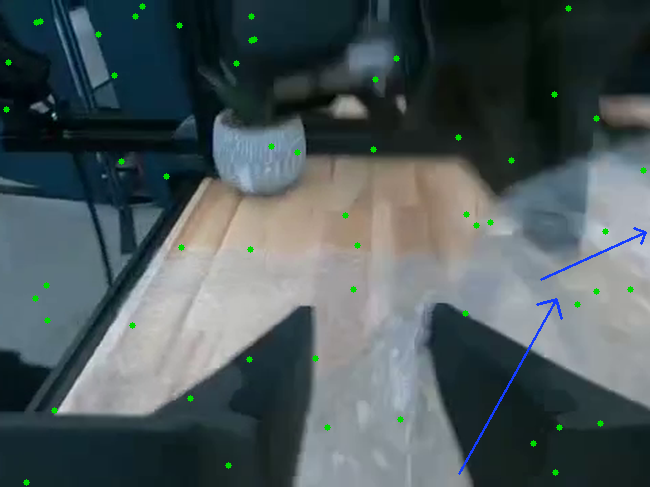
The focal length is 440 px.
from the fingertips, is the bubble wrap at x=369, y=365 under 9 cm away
no
